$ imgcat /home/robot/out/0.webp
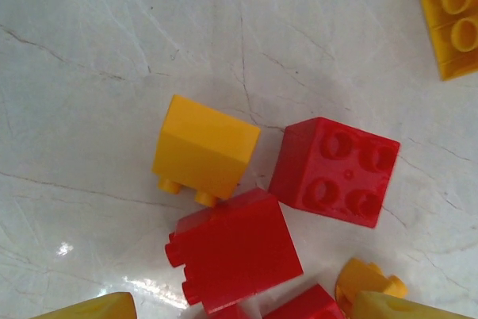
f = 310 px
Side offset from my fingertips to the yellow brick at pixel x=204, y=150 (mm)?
13 mm left.

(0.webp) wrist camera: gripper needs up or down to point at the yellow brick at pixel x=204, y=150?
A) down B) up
B)

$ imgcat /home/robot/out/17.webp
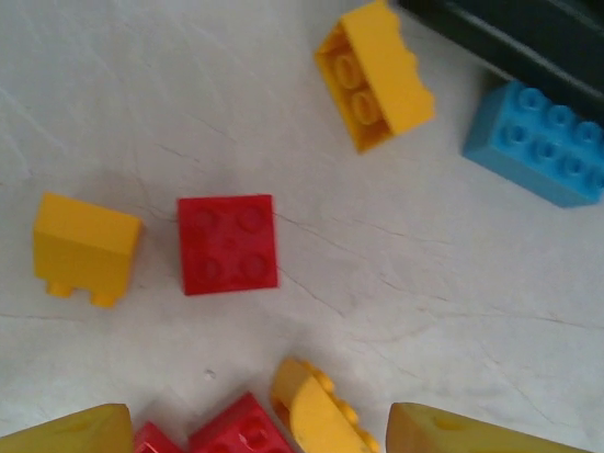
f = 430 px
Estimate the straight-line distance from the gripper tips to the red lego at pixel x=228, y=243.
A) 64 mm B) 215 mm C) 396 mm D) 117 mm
A)

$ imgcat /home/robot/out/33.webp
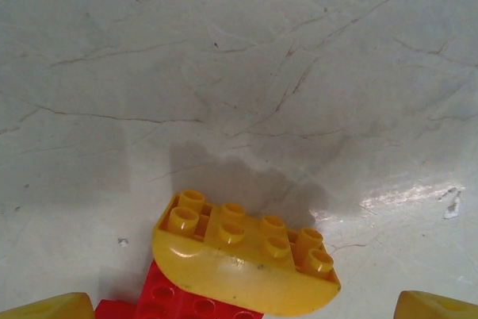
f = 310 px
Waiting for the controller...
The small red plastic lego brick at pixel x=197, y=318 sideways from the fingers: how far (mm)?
18 mm left.

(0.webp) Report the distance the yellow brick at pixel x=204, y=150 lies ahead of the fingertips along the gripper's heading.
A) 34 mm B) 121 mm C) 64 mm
A)

